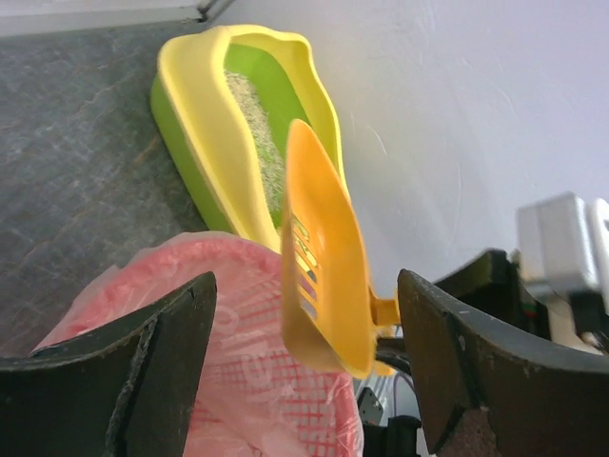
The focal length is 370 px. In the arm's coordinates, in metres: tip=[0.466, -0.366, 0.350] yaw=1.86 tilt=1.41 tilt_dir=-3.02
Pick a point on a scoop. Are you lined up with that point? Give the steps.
Scoop: pixel (335, 318)
Where the gripper would land if lowered straight down: (50, 358)
Offset right in the picture ≈ 0.062 m
Offset up in the picture ≈ 0.000 m
Picture right, in the arm's axes = (cos(yaw), sin(yaw)) = (cos(1.86), sin(1.86)) = (-0.285, 0.958)
Picture up, in the arm's axes = (-sin(yaw), cos(yaw)) = (-0.958, -0.285)
Move = offset right * picture right + offset up * picture up = 0.062 * (-0.285, 0.958) + 0.000 * (-0.958, -0.285) = (-0.018, 0.059) m
New position = tip + move = (0.466, -0.366) + (-0.018, 0.059) = (0.448, -0.307) m
Length of the move = sqrt((-0.018)^2 + 0.059^2) = 0.062 m
Lined up (within 0.02 m)? 0.062 >= 0.02, so no
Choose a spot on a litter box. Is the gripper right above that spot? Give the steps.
Litter box: pixel (204, 128)
Where the gripper would land if lowered straight down: (50, 358)
Offset right in the picture ≈ 0.065 m
Offset up in the picture ≈ 0.263 m
Picture right, in the arm's axes = (cos(yaw), sin(yaw)) = (cos(1.86), sin(1.86)) = (-0.285, 0.958)
Picture up, in the arm's axes = (-sin(yaw), cos(yaw)) = (-0.958, -0.285)
Move = offset right * picture right + offset up * picture up = 0.065 * (-0.285, 0.958) + 0.263 * (-0.958, -0.285) = (-0.270, -0.013) m
New position = tip + move = (0.466, -0.366) + (-0.270, -0.013) = (0.196, -0.379) m
Length of the move = sqrt((-0.270)^2 + (-0.013)^2) = 0.270 m
Lined up (within 0.02 m)? 0.270 >= 0.02, so no
